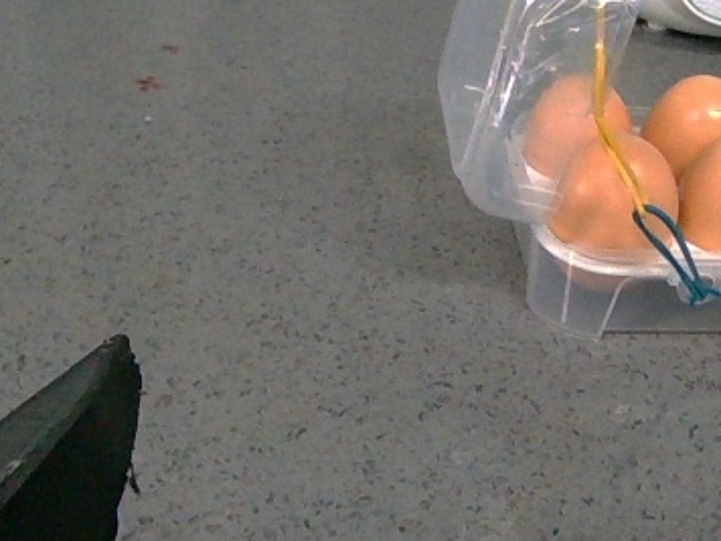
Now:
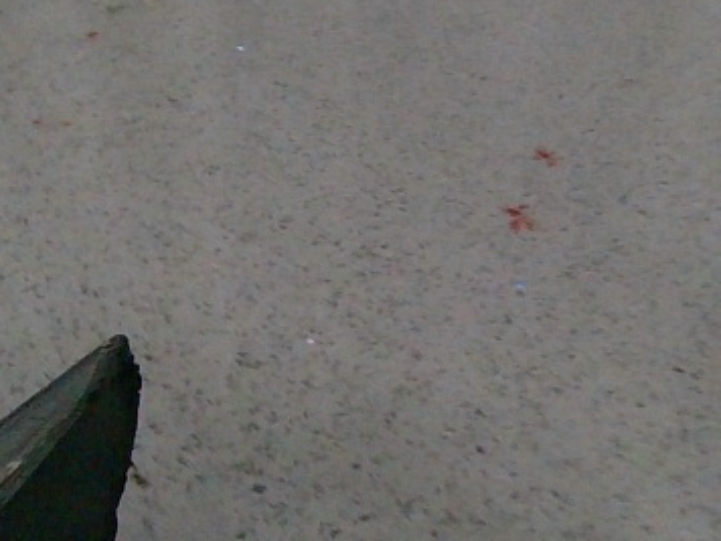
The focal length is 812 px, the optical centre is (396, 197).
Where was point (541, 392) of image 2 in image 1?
[158, 169]
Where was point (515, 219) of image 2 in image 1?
[144, 87]
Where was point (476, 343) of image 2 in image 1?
[111, 153]
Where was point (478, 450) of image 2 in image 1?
[111, 203]
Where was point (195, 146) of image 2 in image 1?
out of view
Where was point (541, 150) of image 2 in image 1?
[167, 47]
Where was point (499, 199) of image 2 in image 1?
[131, 77]
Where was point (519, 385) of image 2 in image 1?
[142, 169]
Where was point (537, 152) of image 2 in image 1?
[164, 48]
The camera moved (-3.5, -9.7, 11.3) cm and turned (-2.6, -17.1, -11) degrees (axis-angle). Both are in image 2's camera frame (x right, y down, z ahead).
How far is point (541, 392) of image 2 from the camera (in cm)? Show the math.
In image 1: (158, 169)
Lens distortion: small
With the camera's turn undone = (158, 169) rotated by (2.6, 17.1, 11) degrees = (418, 113)
Parallax in y = 113 - 392 = -279 px
Pixels from centre = 113 - 197 = -84 px
Depth = (focal length * move down - pixels from centre * move ahead) / parallax = (812 * (-9.7) - (-84) * 11.3) / (-279) = (-7876.4 - (-949.2)) / (-279) = -6927.2 / (-279) = 24.8 cm
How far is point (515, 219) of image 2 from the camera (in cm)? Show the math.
In image 1: (144, 87)
Lens distortion: small
With the camera's turn undone = (144, 87) rotated by (2.6, 17.1, 11) degrees = (420, 33)
Parallax in y = 33 - 219 = -186 px
Pixels from centre = 33 - 197 = -164 px
Depth = (focal length * move down - pixels from centre * move ahead) / parallax = (812 * (-9.7) - (-164) * 11.3) / (-186) = (-7876.4 - (-1853.2)) / (-186) = -6023.2 / (-186) = 32.4 cm
